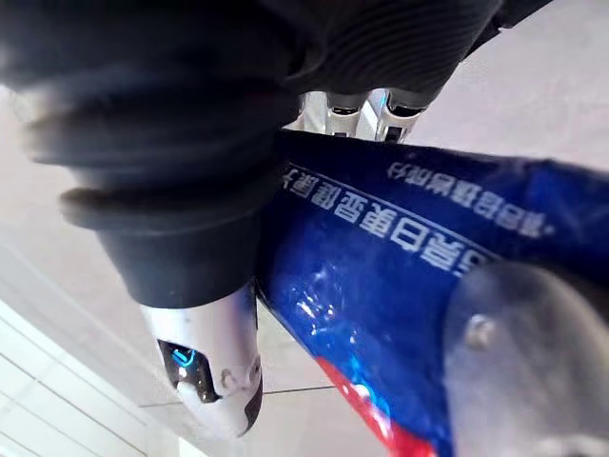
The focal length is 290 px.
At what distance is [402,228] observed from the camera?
2.58 inches

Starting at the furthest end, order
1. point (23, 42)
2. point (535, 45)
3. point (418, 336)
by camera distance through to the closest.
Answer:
1. point (535, 45)
2. point (418, 336)
3. point (23, 42)

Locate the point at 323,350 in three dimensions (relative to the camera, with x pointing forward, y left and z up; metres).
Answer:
(0.072, -0.006, -0.028)

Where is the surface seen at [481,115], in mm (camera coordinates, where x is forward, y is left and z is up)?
(376, -242, 163)

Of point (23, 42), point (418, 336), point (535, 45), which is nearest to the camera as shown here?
point (23, 42)

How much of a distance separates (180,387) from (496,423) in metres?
0.075

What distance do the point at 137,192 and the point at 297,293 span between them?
4.4 cm

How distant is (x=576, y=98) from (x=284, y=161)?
0.454 meters

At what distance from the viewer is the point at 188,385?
7.9 cm

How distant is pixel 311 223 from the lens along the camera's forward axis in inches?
3.04

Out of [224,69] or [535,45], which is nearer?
[224,69]

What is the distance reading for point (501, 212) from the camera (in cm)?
5.7

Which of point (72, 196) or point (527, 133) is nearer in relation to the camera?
point (72, 196)

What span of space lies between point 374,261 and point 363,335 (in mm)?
17

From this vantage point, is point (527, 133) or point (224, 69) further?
point (527, 133)

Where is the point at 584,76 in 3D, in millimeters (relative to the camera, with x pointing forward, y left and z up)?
(325, -335, 190)

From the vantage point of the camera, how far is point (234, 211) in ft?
0.195

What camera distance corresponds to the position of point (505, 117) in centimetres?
37.0

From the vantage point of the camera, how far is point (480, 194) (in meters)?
0.060

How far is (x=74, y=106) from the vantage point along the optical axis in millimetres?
44

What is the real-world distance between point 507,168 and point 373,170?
0.029m

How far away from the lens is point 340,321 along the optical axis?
0.068 meters

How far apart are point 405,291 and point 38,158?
2.94 inches
